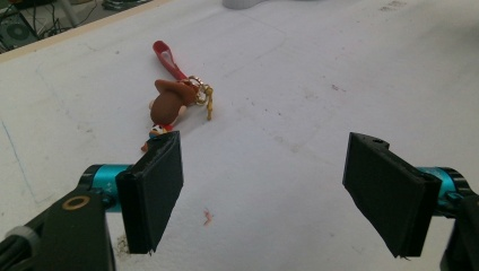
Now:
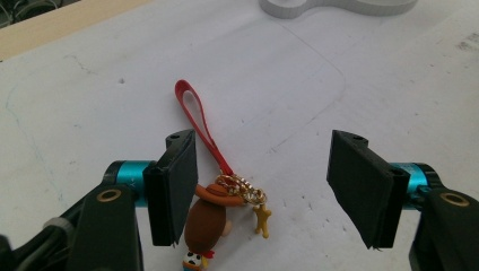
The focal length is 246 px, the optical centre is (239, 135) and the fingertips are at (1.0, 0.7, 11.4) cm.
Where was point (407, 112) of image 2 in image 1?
[335, 47]
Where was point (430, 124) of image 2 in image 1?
[355, 52]
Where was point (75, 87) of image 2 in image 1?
[83, 59]
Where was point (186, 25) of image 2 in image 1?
[167, 20]
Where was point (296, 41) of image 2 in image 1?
[249, 19]
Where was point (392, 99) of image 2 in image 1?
[323, 42]
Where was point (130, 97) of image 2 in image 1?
[122, 60]
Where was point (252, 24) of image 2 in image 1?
[216, 14]
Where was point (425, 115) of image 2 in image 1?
[350, 48]
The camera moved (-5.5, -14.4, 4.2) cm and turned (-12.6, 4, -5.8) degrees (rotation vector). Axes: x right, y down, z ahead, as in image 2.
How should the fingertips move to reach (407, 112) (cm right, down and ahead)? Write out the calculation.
In image 1: (335, 47)
Lens distortion: small
Without the rotation = (335, 47) rotated by (12.6, -4, 5.8) degrees = (336, -6)
Parallax in y = -6 - 112 = -118 px
Pixels from centre = -6 - 135 = -141 px
Depth = (focal length * move down - pixels from centre * move ahead) / parallax = (246 * (-14.4) - (-141) * 4.2) / (-118) = (-3542.4 - (-592.2)) / (-118) = -2950.2 / (-118) = 25.0 cm
Right of the camera = (x - centre x) * depth / focal length = (407 - 239) * 25.0 / 246 = 17.1 cm
Down from the camera = (y - centre y) * depth / focal length = (112 - 135) * 25.0 / 246 = -2.3 cm
From the fingertips = (right, down, depth) - fingertips = (17.1, -2.3, 25.0) - (1.0, 0.7, 11.4) = (16.1, -3.0, 13.6) cm
Between the fingers? no
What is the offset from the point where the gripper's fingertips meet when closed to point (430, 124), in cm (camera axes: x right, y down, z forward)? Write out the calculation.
In image 1: (355, 52)
Lens distortion: small
Without the rotation = (355, 52) rotated by (12.6, -4, 5.8) degrees = (356, 3)
Parallax in y = 3 - 124 = -121 px
Pixels from centre = 3 - 135 = -132 px
Depth = (focal length * move down - pixels from centre * move ahead) / parallax = (246 * (-14.4) - (-132) * 4.2) / (-121) = (-3542.4 - (-554.4)) / (-121) = -2988 / (-121) = 24.7 cm
Right of the camera: about 19.4 cm
Down from the camera: about -1.1 cm
From the fingertips = (right, down, depth) - fingertips = (19.4, -1.1, 24.7) - (1.0, 0.7, 11.4) = (18.4, -1.8, 13.3) cm
Between the fingers? no
